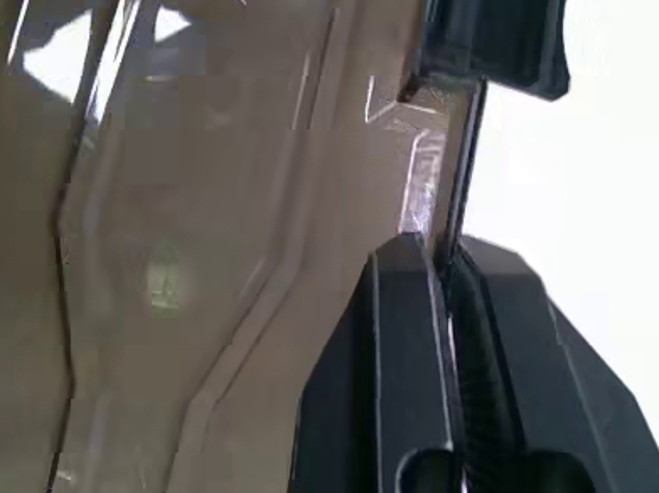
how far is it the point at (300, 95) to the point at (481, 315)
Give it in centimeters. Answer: 7.3 centimeters
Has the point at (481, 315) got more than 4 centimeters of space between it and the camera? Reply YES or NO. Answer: YES
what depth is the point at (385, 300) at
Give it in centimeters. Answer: 7.5 centimeters
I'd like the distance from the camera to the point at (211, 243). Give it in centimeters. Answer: 12.2 centimeters
